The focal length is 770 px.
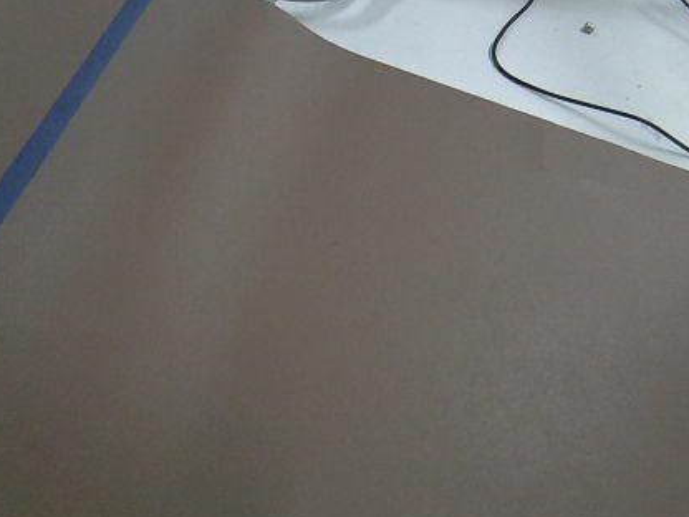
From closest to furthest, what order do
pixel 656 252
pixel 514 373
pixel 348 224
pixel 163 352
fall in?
pixel 163 352
pixel 514 373
pixel 348 224
pixel 656 252

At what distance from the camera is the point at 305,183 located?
0.32m

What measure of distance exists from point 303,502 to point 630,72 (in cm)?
50.4

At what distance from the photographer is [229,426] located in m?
0.25

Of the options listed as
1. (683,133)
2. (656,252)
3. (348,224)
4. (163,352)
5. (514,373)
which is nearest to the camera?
(163,352)

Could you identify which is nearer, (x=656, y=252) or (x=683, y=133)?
(x=656, y=252)

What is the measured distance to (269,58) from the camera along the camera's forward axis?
0.36 meters

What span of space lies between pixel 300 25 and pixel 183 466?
0.23 meters

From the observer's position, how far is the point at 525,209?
34.1cm

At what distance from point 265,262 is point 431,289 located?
2.58 inches

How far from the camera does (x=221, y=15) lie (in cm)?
36.5

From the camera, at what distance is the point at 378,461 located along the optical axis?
0.25 metres

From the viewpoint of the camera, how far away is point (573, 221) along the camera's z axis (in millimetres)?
344

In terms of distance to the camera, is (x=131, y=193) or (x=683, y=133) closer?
(x=131, y=193)

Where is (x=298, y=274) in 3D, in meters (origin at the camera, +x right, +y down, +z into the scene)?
(-0.017, 0.006, 0.289)

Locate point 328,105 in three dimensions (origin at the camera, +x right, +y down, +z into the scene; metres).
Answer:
(-0.007, -0.069, 0.348)

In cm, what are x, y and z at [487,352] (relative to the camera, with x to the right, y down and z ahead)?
(5.4, 3.5, 29.0)

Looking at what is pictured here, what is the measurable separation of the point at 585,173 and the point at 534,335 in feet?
0.34

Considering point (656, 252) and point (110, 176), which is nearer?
point (110, 176)

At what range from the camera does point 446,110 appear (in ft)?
1.21

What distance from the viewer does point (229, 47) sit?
0.35 metres

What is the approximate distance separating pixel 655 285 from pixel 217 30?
0.23m

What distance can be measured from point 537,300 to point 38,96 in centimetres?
21.7
